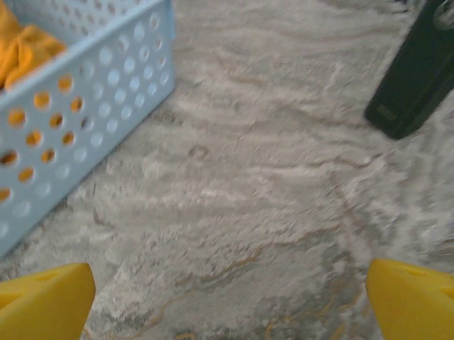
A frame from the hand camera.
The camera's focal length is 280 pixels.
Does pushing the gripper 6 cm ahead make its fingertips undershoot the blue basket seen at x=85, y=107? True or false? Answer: True
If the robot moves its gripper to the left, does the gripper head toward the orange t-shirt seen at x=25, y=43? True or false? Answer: True
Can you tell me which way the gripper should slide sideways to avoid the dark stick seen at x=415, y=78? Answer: Left
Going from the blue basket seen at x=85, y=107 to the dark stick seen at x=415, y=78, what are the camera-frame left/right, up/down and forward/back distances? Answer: Right: 20.5 cm, up: 2.2 cm, forward: 1.5 cm
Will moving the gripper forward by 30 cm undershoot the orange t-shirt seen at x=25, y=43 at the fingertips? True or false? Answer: False
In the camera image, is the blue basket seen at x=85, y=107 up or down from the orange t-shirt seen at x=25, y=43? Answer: Down
